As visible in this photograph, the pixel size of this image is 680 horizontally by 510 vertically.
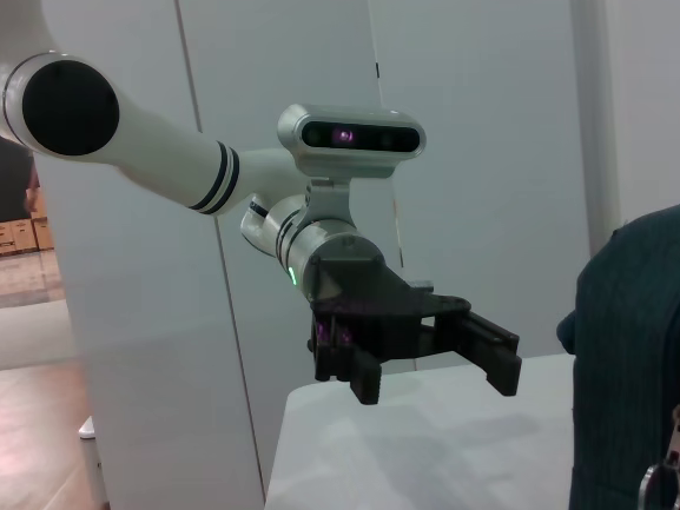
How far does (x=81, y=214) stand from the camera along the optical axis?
1.564 metres

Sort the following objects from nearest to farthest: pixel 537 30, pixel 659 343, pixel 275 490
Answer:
pixel 659 343, pixel 275 490, pixel 537 30

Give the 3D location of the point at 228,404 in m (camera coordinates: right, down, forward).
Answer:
(-0.260, 0.348, 1.656)

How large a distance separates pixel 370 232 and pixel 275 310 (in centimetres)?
29.4

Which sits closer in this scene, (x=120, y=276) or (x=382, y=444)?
(x=382, y=444)

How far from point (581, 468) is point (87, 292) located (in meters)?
1.463

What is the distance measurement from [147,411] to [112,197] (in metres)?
0.506

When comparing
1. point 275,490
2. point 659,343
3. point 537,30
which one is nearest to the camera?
point 659,343

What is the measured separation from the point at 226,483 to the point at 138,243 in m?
0.609

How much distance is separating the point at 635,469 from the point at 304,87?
50.52 inches

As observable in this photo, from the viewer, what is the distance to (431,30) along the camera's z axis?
138.5 centimetres

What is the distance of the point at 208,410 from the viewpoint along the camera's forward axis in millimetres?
1661

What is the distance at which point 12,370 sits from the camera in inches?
132.57

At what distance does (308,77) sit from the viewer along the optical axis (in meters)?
1.464

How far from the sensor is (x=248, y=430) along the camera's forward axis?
1.673m

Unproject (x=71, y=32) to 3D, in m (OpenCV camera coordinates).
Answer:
(-0.546, -0.453, 1.465)

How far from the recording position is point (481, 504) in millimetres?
489

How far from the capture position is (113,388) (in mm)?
1656

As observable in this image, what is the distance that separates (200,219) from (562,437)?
1119mm

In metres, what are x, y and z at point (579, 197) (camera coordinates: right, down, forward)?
(0.473, -0.114, 1.422)

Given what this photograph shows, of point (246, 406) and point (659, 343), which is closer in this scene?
point (659, 343)

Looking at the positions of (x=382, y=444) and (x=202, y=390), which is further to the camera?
(x=202, y=390)

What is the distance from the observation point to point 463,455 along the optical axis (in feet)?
1.846
